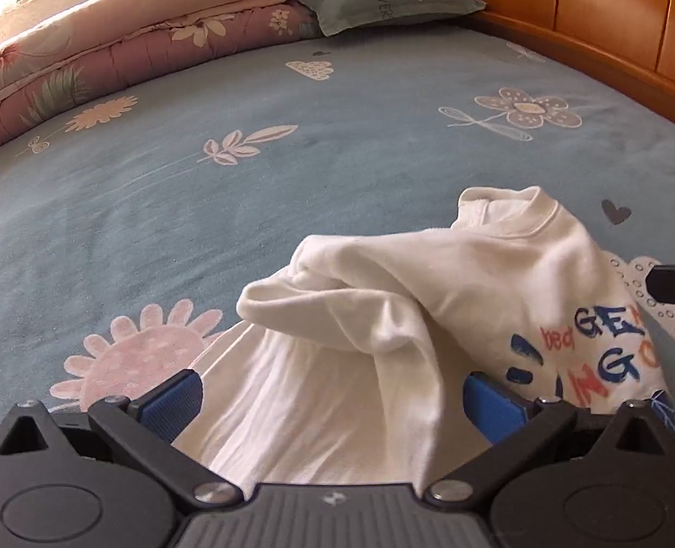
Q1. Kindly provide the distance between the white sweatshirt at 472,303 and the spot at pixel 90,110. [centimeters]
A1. 78.5 cm

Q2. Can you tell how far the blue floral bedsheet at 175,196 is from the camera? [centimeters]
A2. 38.5 cm

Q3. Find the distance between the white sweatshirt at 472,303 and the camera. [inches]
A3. 5.8 in

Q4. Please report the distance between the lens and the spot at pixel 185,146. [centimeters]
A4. 46.2 cm

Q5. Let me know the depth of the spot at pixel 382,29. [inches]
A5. 33.0 in

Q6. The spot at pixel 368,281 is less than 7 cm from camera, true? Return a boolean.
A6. False

